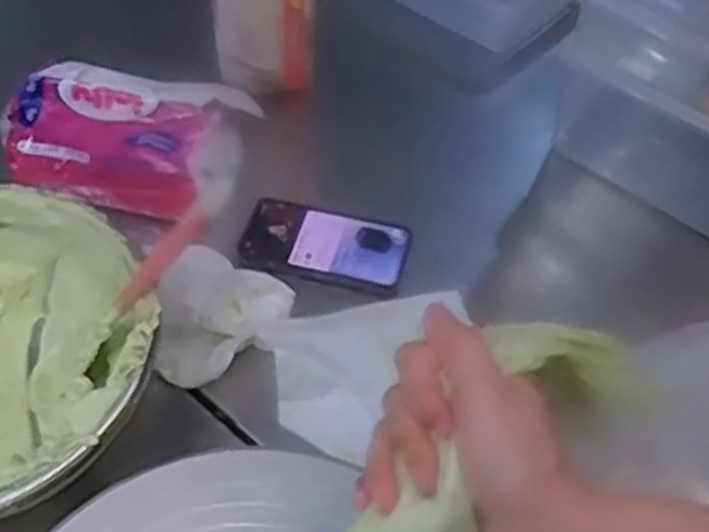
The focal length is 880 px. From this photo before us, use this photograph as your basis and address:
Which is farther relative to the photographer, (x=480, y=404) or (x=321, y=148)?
(x=321, y=148)

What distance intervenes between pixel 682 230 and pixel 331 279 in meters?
0.321

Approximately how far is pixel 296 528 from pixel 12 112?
19.17 inches

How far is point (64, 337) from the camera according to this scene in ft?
2.327

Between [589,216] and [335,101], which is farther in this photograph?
[335,101]

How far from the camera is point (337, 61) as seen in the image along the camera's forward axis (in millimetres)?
930

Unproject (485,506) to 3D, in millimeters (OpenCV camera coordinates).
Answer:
(50, 92, 339)

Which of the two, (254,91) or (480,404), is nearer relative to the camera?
(480,404)

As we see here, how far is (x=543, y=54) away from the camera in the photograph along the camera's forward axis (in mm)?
884

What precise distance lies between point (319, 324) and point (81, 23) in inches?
34.02

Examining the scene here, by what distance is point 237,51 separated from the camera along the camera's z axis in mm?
862

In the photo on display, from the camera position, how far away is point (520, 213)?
0.828m

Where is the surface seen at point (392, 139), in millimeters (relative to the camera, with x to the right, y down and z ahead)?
(40, -134, 939)

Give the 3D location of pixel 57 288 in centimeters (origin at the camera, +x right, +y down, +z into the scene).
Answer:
(-25.0, 1.9, 74.4)

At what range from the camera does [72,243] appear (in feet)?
2.324

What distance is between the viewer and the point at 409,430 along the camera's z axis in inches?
14.16

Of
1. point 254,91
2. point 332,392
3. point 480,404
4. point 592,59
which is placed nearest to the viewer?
point 480,404

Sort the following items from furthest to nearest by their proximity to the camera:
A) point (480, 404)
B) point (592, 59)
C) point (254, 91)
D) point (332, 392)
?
point (254, 91)
point (592, 59)
point (332, 392)
point (480, 404)

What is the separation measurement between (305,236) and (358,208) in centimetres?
17.2

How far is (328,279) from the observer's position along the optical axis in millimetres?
764

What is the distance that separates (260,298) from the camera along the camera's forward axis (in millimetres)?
735

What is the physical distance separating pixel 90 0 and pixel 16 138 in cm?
66.6
